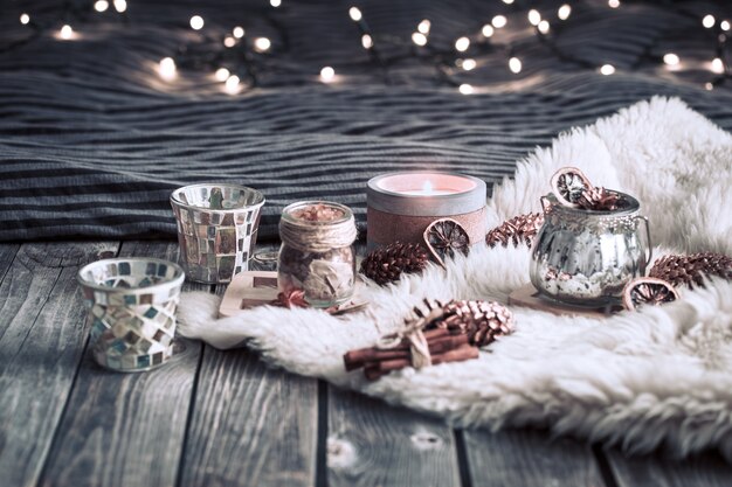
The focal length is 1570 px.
**What depth does the camera see the clear glass jar @ 317,252 at, in m? Digits only.**
1.090

**What depth would a depth sensor at the camera report for the lit pillar candle @ 422,206, in m? Digits only.**
1.175

**What distance separates the cinnamon stick @ 400,352 from the camera, in m? Digits only.**
1.012

**Tell me the distance from the viewpoint to the silver mosaic votive holder @ 131,311. Answer in m. Digits only.**
1.011

**Tell me which of the bundle of cinnamon sticks @ 402,353 and point 668,237 is more distant from the lens.**
point 668,237

**Is the silver mercury glass jar @ 589,251 in excess of 2 metres from the lens?**
No

**Say the depth of point 587,306. Answer in m. Digits only.**
1.098

